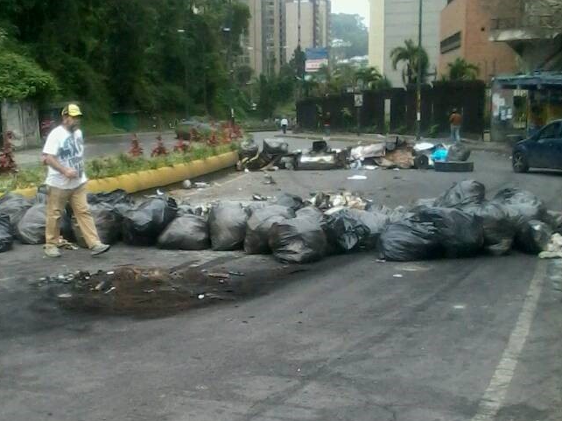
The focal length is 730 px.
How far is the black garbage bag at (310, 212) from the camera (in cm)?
853.1
